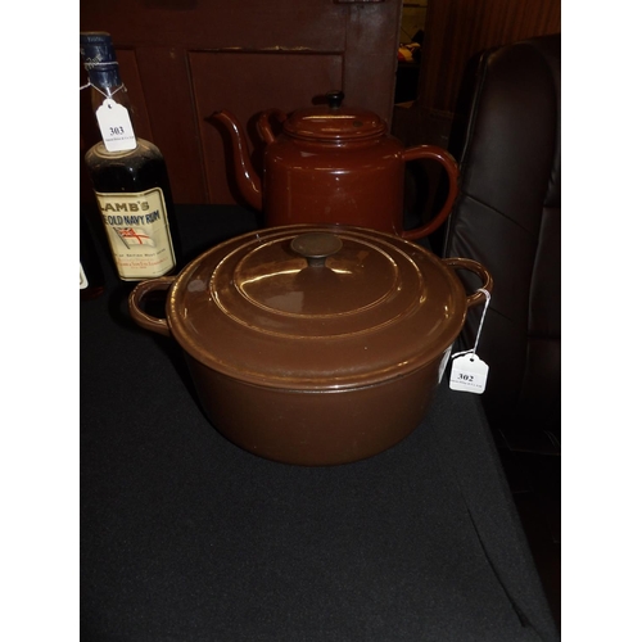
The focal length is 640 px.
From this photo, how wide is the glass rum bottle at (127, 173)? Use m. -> 0.085 m
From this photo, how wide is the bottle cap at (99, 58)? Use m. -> 0.033 m
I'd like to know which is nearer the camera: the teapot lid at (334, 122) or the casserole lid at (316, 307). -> the casserole lid
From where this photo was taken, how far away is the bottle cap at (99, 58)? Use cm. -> 64.3 cm
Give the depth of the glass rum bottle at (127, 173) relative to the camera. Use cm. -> 70.0 cm
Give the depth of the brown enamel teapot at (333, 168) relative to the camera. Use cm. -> 73.1 cm
